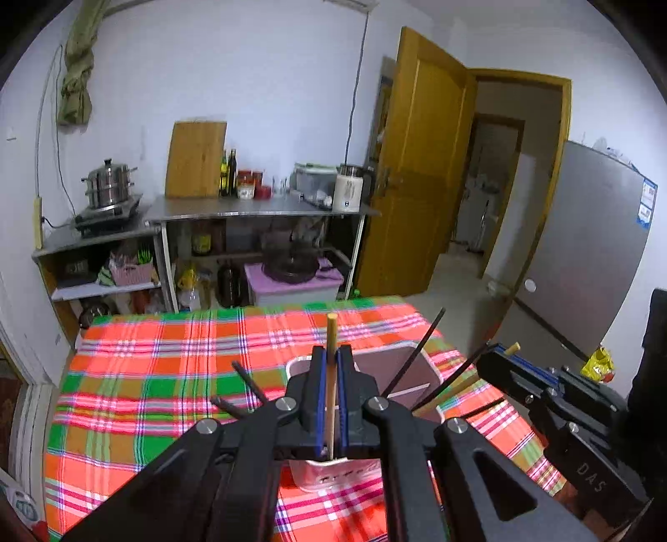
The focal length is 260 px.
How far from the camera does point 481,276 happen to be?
276.1 cm

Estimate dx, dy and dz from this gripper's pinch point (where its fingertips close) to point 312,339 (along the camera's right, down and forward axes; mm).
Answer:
(-30, 61, 332)

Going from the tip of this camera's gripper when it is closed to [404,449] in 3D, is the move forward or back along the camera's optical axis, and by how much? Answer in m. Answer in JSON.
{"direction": "back", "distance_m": 0.073}

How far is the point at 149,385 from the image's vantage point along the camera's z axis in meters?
0.294

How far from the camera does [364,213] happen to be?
1307mm

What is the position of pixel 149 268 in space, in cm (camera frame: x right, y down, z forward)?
(-80.6, -8.2, 94.1)

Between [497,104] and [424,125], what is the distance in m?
1.874

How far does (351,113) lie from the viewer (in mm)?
1421

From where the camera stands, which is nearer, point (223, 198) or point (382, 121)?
point (223, 198)

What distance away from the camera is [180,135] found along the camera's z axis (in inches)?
40.98

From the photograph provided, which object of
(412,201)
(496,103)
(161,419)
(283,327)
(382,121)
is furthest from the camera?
(496,103)

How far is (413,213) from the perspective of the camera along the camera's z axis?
5.345 ft

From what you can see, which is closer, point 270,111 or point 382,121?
point 270,111

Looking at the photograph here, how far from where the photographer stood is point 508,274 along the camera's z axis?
7.868 feet

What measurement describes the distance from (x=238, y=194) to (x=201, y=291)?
60.6cm

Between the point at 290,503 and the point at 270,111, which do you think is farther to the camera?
the point at 270,111

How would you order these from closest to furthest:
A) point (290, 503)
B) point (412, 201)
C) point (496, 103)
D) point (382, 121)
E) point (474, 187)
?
1. point (290, 503)
2. point (382, 121)
3. point (412, 201)
4. point (496, 103)
5. point (474, 187)

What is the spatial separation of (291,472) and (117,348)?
36.6 cm

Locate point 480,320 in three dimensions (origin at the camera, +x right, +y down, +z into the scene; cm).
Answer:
(129.7, 29.5, 192.9)

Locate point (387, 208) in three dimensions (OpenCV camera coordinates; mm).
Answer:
(355, -481, 1499)

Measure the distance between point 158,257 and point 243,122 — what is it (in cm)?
88.4

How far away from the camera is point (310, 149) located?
144.7 centimetres

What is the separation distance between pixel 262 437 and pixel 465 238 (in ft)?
13.184

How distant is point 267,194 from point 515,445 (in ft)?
4.892

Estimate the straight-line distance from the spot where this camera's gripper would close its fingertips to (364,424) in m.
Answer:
0.059

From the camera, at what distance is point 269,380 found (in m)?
0.356

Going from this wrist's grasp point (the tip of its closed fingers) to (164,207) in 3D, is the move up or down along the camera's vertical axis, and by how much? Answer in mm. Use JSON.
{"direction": "up", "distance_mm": 412}
